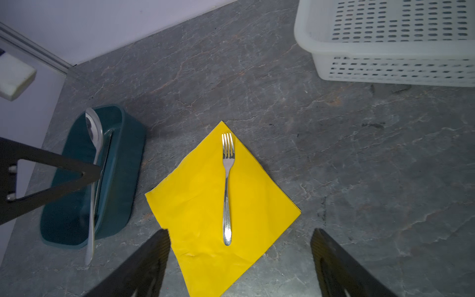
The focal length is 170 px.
Right now, the spoon at (93,122) is 21.1 centimeters from the gripper tips.
The left/right gap between the gripper fingers and the yellow paper napkin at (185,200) measures 9.3 centimeters left.
The distance from the camera to the fork comes out to 30.5 centimeters.
Moving straight along its axis, the tool tip reaches the level of the yellow paper napkin after 16.1 centimeters.
To grasp the fork, the jaws have to slide left.
